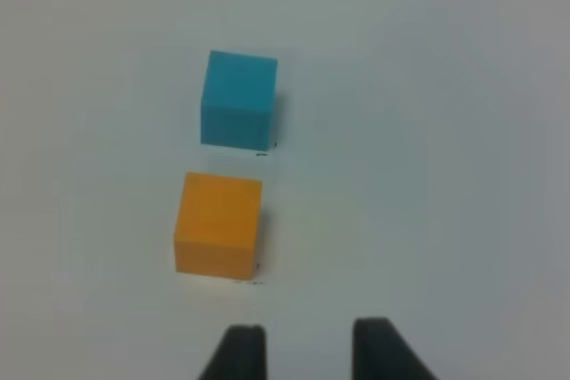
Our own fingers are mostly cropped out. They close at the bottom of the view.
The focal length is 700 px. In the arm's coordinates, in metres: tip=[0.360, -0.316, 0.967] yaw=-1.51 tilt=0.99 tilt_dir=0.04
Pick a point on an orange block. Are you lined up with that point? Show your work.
Orange block: pixel (221, 206)
Spot straight below the gripper: below the picture
Gap right in the picture: about -0.024 m
Gap up in the picture: about 0.149 m
Picture right, in the arm's axes = (cos(yaw), sin(yaw)) = (cos(-1.51), sin(-1.51)) = (0.061, -0.998)
Picture up, in the arm's axes = (-sin(yaw), cos(yaw)) = (0.998, 0.061)
Move = gap right * picture right + gap up * picture up = -0.024 * (0.061, -0.998) + 0.149 * (0.998, 0.061) = (0.147, 0.033) m
Target = tip + move = (0.360, -0.316) + (0.147, 0.033) = (0.507, -0.283) m
Length of the move = sqrt(0.147^2 + 0.033^2) = 0.151 m
Lined up (within 0.02 m)? 0.151 >= 0.02, so no
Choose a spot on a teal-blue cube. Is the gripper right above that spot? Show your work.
Teal-blue cube: pixel (238, 83)
Spot straight below the gripper: below the picture
Gap right in the picture: about -0.017 m
Gap up in the picture: about 0.229 m
Picture right, in the arm's axes = (cos(yaw), sin(yaw)) = (cos(-1.51), sin(-1.51)) = (0.061, -0.998)
Picture up, in the arm's axes = (-sin(yaw), cos(yaw)) = (0.998, 0.061)
Move = gap right * picture right + gap up * picture up = -0.017 * (0.061, -0.998) + 0.229 * (0.998, 0.061) = (0.228, 0.031) m
Target = tip + move = (0.360, -0.316) + (0.228, 0.031) = (0.588, -0.285) m
Length of the move = sqrt(0.228^2 + 0.031^2) = 0.230 m
Lined up (within 0.02 m)? 0.230 >= 0.02, so no
